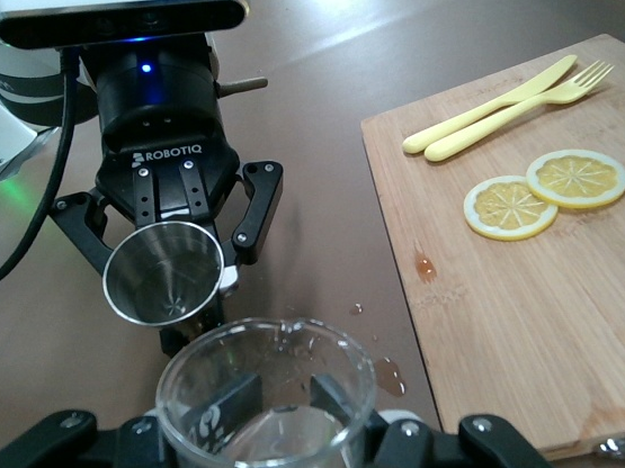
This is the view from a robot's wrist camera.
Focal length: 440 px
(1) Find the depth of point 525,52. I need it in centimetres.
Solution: 45.2 centimetres.
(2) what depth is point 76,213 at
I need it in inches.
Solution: 9.1 inches.
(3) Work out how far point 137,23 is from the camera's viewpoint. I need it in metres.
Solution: 0.179 metres.
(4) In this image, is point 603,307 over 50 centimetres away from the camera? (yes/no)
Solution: No.
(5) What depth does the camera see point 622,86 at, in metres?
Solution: 0.334 metres.
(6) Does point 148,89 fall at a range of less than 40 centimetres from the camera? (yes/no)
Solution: Yes.
